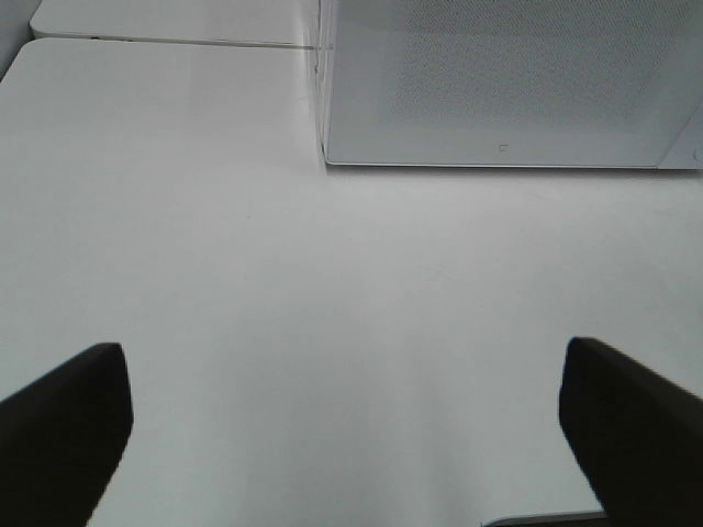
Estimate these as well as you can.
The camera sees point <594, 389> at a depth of 10.8 centimetres.
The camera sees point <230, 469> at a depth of 34.6 centimetres.
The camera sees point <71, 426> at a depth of 9.6 centimetres.
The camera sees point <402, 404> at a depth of 38.4 centimetres.
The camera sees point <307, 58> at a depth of 67.2 centimetres.
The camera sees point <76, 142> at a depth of 54.3 centimetres.
